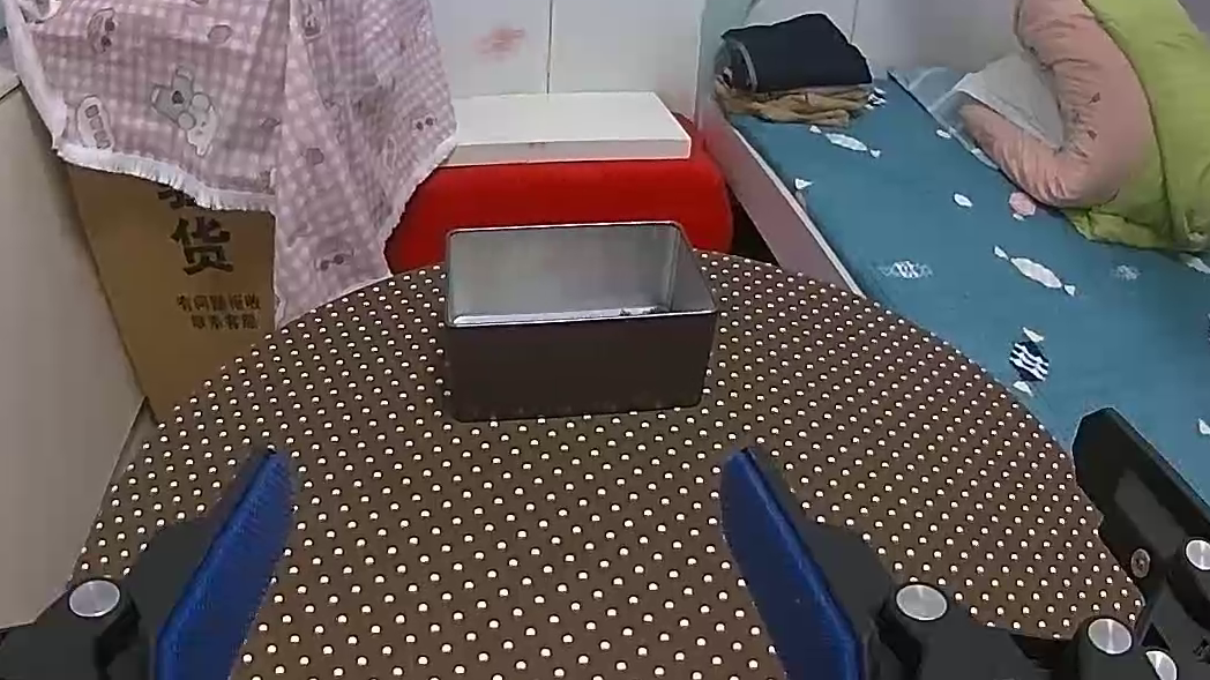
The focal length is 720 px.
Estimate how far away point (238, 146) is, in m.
0.916
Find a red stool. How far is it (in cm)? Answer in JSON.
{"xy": [684, 191], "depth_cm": 151.5}
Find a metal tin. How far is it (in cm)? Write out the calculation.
Location: (562, 320)
Opposite edges: (443, 326), (716, 313)
Apparent size = sqrt((716 - 443)**2 + (326 - 313)**2) = 273 px
Physical size ~ 14.2 cm
Depth = focal length * physical size / apparent size = 720 * 14.2 / 273 = 37.5 cm
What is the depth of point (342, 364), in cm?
43.8
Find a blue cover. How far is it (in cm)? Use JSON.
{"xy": [1082, 326], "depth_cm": 88.6}
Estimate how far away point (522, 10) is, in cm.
163.4
